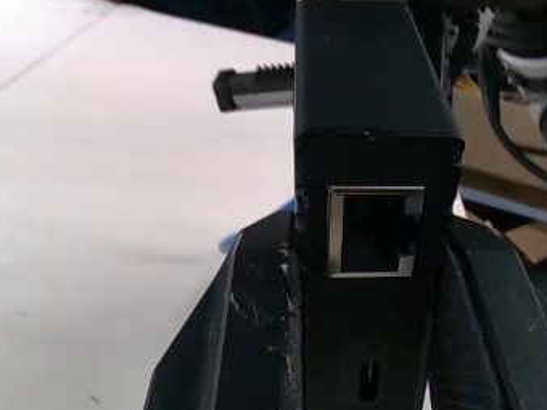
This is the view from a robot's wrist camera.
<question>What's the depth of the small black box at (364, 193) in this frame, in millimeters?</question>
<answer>I'd estimate 80 mm.</answer>
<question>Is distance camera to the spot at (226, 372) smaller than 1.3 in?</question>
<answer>No.</answer>
